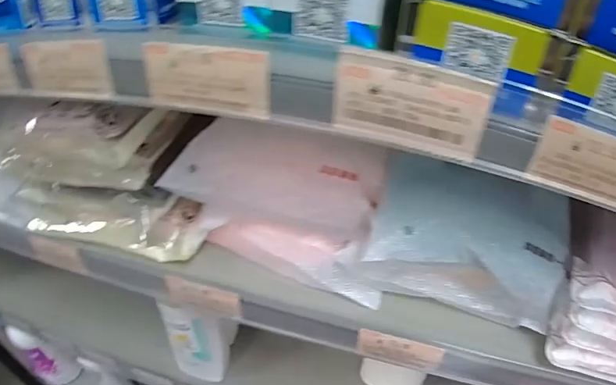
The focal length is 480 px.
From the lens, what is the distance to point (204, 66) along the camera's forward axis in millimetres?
186

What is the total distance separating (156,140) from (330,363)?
334 mm

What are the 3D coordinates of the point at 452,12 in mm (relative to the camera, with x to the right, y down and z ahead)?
(47, -64, 153)

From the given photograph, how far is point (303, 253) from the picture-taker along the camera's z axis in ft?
1.039

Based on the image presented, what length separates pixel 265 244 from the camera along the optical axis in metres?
0.324

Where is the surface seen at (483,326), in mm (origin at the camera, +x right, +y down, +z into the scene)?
(118, 88, 298)

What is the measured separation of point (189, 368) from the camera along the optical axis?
0.481 metres

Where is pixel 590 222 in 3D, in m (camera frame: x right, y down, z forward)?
(0.186, 0.013, 0.281)

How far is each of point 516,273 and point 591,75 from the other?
5.74 inches

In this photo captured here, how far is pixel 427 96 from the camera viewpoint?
16.7cm

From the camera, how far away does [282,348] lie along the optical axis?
0.519 m

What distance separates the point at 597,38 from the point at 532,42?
0.023 meters

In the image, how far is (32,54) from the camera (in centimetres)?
20.7

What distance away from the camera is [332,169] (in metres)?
0.276

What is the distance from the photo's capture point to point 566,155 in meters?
0.159
